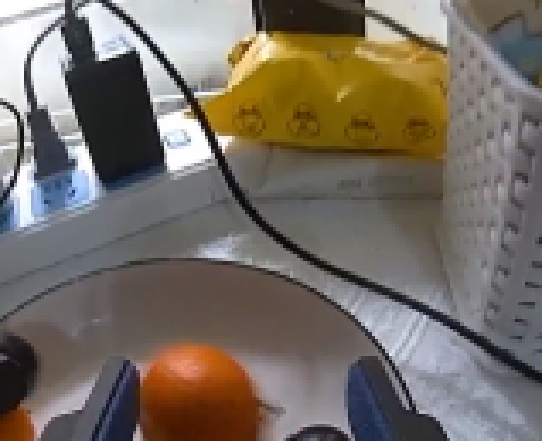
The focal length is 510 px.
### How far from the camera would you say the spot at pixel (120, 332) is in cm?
Looks like 20.0cm.

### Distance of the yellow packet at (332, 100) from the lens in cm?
Roughly 24.1cm.

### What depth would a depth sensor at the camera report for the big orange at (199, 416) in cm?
I'd estimate 14.0cm.

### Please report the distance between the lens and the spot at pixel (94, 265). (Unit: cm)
Looks like 25.4cm.

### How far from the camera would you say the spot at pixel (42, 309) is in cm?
Around 19.5cm.

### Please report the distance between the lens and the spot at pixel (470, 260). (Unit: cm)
18.4cm from the camera.

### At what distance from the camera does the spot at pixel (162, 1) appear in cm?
I'd say 155.1cm.

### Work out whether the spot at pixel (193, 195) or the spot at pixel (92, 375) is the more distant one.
That would be the spot at pixel (193, 195).

